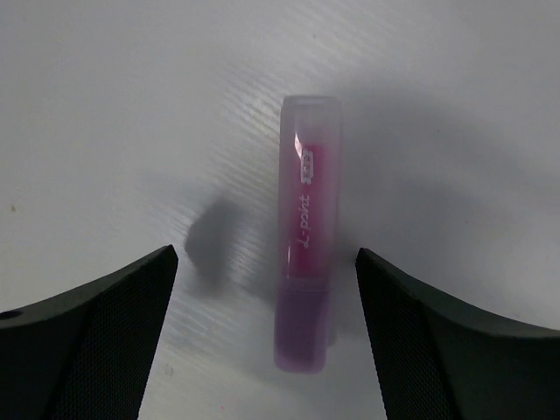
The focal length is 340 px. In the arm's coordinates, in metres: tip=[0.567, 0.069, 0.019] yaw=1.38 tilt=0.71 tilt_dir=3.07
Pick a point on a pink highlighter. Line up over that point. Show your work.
Pink highlighter: pixel (310, 118)
Going straight down, the gripper lands at: (266, 250)
Offset right in the image ≈ 0.019 m
Offset up in the image ≈ 0.057 m
Image right, in the arm's axes = (cos(yaw), sin(yaw)) = (cos(1.38), sin(1.38)) = (0.190, 0.982)
Image up, in the arm's axes = (-sin(yaw), cos(yaw)) = (-0.982, 0.190)
Move = offset right · image right + offset up · image up = 0.019 · (0.190, 0.982) + 0.057 · (-0.982, 0.190) = (-0.052, 0.029) m
Goal = tip + move = (0.567, 0.069) + (-0.052, 0.029) = (0.515, 0.098) m
Distance to move = √((-0.052)² + 0.029²) = 0.060 m
Lined up before moving (within 0.02 m)? 0.060 ≥ 0.02, so no
